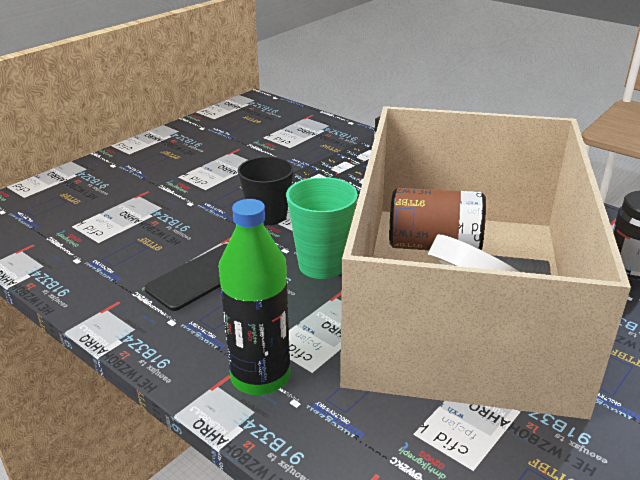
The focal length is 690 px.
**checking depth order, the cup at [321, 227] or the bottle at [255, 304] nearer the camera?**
bottle

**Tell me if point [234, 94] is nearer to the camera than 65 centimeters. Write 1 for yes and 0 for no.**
0

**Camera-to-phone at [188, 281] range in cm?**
89.1

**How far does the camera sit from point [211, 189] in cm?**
111.3

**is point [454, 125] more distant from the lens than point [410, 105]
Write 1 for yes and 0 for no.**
0

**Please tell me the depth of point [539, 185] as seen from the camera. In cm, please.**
97.7

